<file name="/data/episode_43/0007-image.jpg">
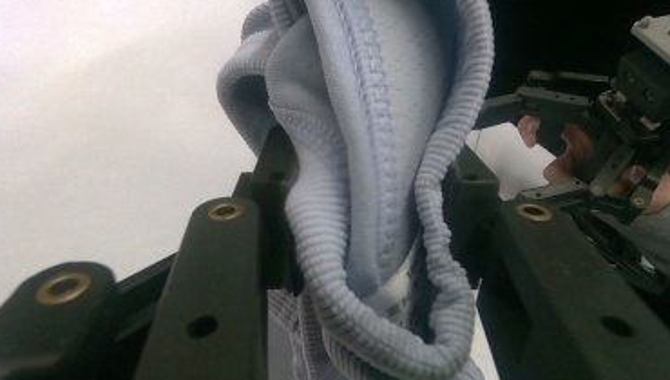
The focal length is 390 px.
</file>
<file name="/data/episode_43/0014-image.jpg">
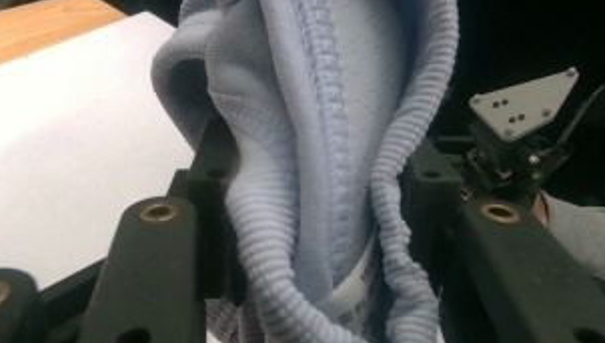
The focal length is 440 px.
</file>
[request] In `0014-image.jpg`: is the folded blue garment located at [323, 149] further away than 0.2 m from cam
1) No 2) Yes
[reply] 1
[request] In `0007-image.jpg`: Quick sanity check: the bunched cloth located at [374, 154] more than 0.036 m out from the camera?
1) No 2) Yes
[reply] 2
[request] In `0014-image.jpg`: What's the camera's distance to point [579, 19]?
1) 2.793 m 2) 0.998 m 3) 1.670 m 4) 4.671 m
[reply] 2
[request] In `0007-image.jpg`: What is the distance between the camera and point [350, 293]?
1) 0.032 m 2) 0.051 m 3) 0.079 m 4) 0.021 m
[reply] 3
